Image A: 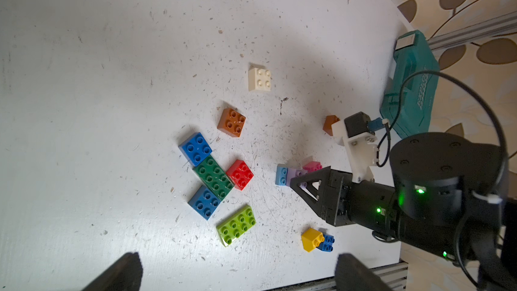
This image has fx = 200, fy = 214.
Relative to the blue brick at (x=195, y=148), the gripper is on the right.
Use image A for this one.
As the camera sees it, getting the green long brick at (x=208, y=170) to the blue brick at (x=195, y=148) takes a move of 1.3 centimetres left, 2.9 centimetres up and 2.0 centimetres back.
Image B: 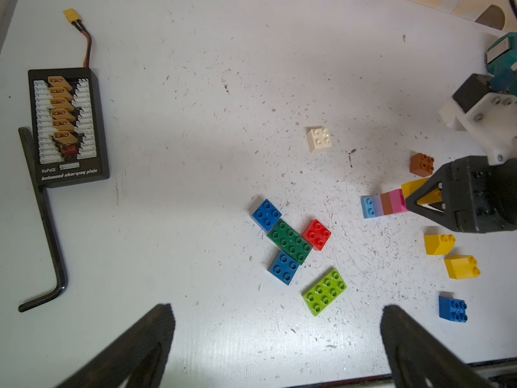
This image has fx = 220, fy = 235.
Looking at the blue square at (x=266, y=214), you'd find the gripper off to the right in this shot.
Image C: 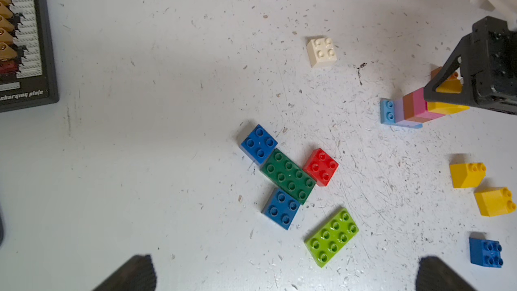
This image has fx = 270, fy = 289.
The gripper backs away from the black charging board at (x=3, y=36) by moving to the right.
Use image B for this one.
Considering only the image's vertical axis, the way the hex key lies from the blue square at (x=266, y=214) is up.
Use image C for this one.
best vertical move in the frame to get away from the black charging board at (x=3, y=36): down
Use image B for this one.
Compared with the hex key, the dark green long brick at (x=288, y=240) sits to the right in the photo.
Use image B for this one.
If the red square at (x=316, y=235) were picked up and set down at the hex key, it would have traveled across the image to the left.
